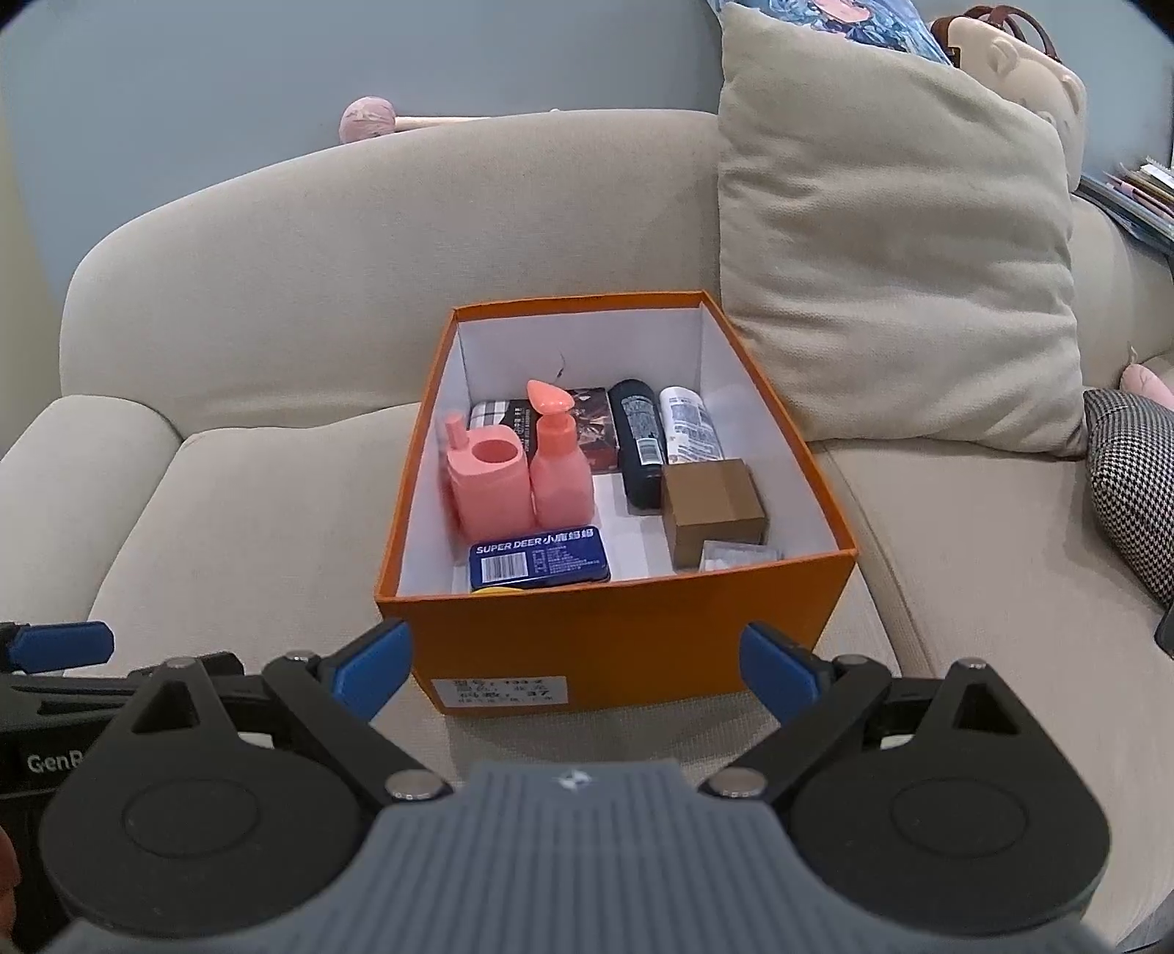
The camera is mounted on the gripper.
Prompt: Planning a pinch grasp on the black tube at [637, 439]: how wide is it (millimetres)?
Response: 32 mm

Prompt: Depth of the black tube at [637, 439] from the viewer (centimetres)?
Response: 39.2 cm

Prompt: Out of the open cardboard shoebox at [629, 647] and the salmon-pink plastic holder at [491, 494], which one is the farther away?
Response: the salmon-pink plastic holder

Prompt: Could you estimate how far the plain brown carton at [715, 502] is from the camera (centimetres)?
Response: 32.3 cm

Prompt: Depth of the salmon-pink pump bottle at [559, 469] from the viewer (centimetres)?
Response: 34.0 cm

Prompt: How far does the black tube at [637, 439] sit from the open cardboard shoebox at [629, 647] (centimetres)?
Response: 19.3 cm

